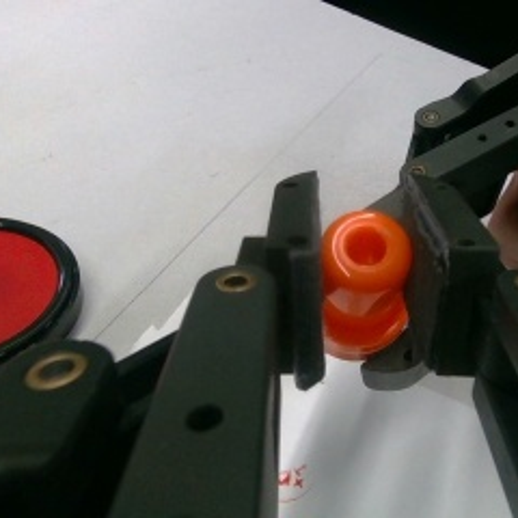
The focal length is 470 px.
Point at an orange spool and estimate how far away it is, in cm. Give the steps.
Location: (363, 240)
Edge pixels: (366, 212), (366, 355)
Span in pixels = 355 − 212 = 143 px
Physical span ≈ 3.1 cm
Depth = focal length × physical span ÷ span in pixels = 470 × 3.1 ÷ 143 = 10.2 cm
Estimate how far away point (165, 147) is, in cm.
25.4
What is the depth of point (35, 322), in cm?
15.8
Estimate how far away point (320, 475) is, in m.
0.16
